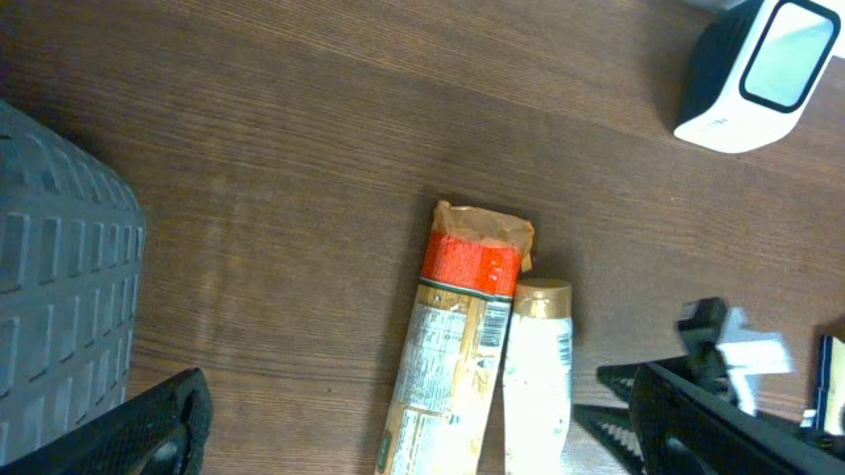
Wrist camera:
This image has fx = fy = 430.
Query: I want to know the distance between the gripper fingertips and the grey basket at (71,217). Measure in centimetres.
Result: 18.6 cm
